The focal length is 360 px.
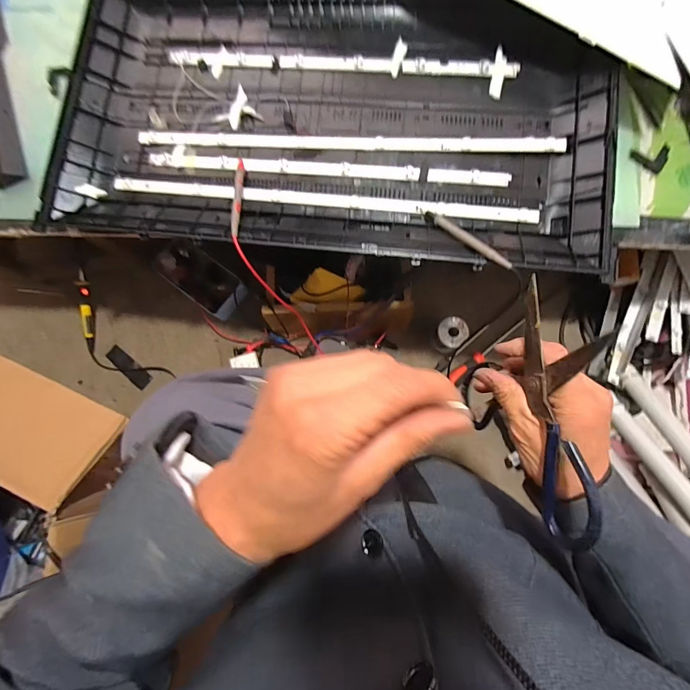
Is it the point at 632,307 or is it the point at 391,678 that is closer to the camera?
the point at 391,678

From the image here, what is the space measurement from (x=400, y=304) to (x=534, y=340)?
38.5cm

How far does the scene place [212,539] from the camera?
0.593 ft

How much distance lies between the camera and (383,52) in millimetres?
499

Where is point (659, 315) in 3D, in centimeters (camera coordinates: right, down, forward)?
(54.8, -5.1, 62.5)

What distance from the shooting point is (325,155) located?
0.49 meters

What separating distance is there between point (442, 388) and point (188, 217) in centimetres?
44.6

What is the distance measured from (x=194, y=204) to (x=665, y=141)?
0.65 meters

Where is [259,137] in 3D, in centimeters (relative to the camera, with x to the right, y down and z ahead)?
(-12.0, -29.0, 50.1)

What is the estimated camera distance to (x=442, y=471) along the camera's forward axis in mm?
446

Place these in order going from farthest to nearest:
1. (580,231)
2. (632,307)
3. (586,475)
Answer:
(632,307), (580,231), (586,475)

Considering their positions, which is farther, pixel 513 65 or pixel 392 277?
pixel 392 277

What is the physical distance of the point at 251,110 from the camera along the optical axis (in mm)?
505

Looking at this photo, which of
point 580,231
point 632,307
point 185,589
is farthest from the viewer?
point 632,307

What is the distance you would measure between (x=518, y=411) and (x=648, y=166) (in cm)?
44.1

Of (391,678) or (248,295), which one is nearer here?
(391,678)

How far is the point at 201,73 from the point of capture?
1.711ft

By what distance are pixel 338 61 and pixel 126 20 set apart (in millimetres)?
327

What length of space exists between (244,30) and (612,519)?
732 millimetres

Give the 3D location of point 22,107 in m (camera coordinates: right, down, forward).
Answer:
(-0.475, -0.351, 0.529)

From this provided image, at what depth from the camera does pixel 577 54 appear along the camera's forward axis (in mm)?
458

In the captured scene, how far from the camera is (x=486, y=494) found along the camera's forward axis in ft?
1.40

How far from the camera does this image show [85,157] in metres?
0.50
